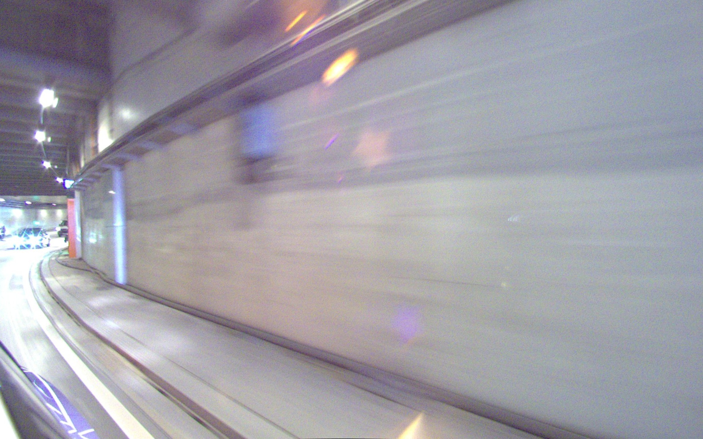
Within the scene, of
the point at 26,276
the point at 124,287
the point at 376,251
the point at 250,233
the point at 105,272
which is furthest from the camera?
the point at 26,276

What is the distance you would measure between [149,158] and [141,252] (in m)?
1.96

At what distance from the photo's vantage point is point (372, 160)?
130 inches

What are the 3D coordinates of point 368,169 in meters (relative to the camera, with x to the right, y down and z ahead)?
(0.21, -0.43, 3.33)

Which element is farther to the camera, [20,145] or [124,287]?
[20,145]

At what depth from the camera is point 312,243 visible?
3869 millimetres

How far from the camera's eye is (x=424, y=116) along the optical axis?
9.68 feet

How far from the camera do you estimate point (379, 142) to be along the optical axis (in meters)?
3.27

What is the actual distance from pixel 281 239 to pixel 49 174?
29005mm

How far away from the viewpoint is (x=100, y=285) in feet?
29.2

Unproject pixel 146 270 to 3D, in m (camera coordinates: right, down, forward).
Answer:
(-4.07, 1.04, 7.44)

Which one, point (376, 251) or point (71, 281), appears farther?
point (71, 281)

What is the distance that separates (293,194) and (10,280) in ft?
38.4

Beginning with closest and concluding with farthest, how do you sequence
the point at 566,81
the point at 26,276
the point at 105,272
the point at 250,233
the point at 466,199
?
the point at 566,81 < the point at 466,199 < the point at 250,233 < the point at 105,272 < the point at 26,276

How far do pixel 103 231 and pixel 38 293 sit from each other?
2.43 m

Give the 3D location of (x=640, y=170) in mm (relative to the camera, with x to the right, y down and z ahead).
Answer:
(1663, -261, 2064)

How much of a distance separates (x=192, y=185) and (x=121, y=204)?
416 cm

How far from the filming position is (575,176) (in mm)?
2264

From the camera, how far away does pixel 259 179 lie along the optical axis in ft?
14.5

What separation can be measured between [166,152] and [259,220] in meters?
3.15

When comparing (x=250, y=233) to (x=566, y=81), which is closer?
(x=566, y=81)

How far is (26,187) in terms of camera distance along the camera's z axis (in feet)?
107

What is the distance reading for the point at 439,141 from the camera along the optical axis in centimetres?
285
